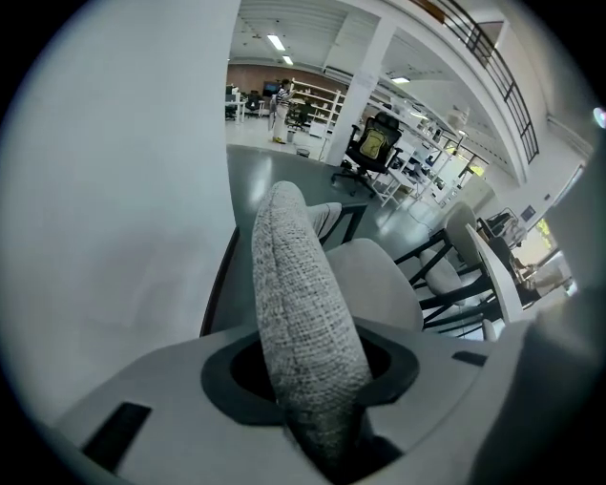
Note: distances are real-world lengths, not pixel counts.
- Euclidean pixel (240, 282)–pixel (270, 124): 363 centimeters
- Euclidean pixel (240, 319)–pixel (411, 309): 76 centimeters
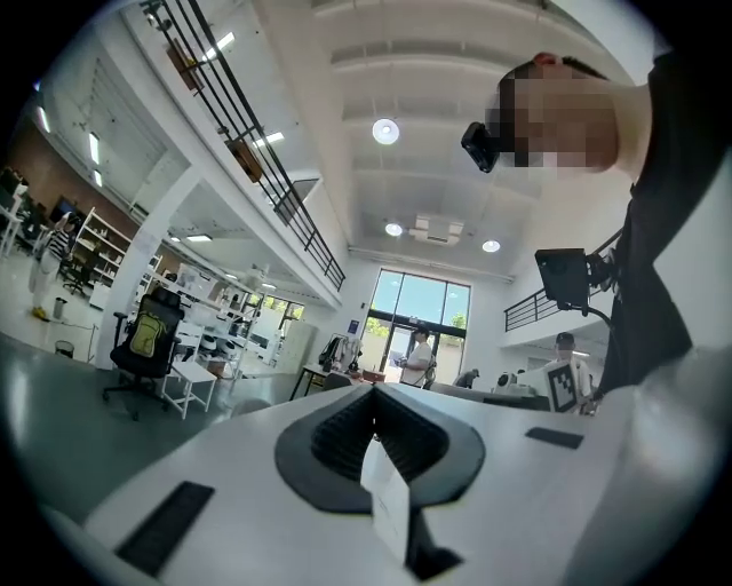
- Euclidean pixel (427, 308)–pixel (429, 158): 406 centimeters
- Euclidean pixel (230, 370)–pixel (267, 348): 274 centimeters
